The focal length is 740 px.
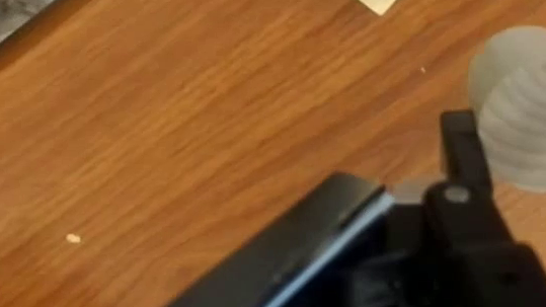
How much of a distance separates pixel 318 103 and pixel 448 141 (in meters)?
0.16

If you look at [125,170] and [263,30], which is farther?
[125,170]

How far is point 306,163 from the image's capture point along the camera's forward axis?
1.062 feet

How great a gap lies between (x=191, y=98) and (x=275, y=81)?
0.112 ft

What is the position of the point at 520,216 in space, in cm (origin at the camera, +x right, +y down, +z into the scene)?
(11.2, 3.0, 33.0)

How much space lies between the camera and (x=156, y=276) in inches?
13.92

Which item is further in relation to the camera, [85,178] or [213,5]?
[85,178]

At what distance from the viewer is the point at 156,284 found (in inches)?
14.00

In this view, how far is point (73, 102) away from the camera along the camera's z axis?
1.038ft

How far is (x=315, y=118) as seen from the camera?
313 mm

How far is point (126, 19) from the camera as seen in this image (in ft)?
0.98

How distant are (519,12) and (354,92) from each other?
0.248 ft

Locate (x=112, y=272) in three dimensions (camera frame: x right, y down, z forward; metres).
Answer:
(-0.068, 0.051, 0.353)

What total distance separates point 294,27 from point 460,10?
0.219 feet

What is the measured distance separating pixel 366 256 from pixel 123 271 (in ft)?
0.81

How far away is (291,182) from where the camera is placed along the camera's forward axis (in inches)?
12.93

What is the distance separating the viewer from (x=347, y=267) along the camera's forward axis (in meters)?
0.12

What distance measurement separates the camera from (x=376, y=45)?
296mm

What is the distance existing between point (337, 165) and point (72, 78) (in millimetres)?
111

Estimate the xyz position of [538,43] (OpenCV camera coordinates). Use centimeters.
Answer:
(6.0, -2.5, 16.1)
